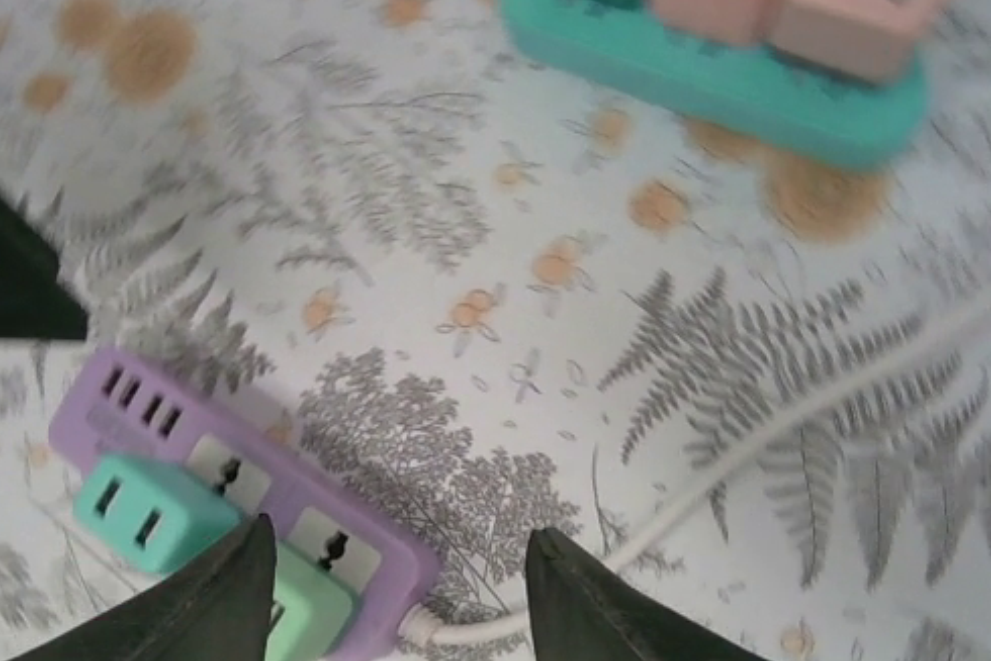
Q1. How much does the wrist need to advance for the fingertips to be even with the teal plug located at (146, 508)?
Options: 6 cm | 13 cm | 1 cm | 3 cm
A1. 6 cm

